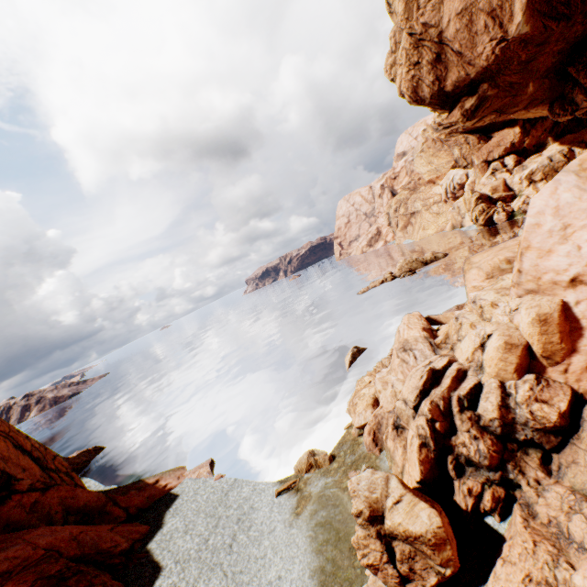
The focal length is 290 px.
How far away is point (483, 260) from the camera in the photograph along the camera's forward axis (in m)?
14.3

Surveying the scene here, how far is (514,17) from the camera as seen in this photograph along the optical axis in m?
25.5

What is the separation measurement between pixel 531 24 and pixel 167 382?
237 ft

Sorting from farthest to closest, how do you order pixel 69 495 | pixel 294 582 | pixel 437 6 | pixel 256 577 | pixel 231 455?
pixel 437 6, pixel 231 455, pixel 69 495, pixel 256 577, pixel 294 582

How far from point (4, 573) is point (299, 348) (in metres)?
32.0

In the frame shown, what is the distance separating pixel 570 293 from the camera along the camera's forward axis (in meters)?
9.81

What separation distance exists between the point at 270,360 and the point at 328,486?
2755cm

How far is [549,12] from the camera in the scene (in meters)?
24.7

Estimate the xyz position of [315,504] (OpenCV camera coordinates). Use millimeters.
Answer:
(1056, 10354, 14375)

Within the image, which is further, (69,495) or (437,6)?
(437,6)

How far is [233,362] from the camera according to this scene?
5091 cm

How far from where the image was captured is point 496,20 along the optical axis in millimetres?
26422

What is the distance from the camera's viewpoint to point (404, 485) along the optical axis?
10289mm

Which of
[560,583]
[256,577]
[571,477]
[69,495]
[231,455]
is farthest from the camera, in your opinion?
[231,455]

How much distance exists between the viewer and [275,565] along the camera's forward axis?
39.3ft

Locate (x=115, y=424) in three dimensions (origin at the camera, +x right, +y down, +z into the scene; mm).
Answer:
(-29555, 21653, 48625)

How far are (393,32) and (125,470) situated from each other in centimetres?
6088

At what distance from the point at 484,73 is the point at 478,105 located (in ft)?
11.7

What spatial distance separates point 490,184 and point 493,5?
42925 millimetres

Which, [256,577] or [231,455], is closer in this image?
[256,577]

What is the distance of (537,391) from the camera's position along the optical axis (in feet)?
33.8

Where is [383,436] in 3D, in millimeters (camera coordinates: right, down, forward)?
(4396, 6940, 14281)

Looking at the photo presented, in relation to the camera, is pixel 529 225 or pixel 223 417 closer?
pixel 529 225
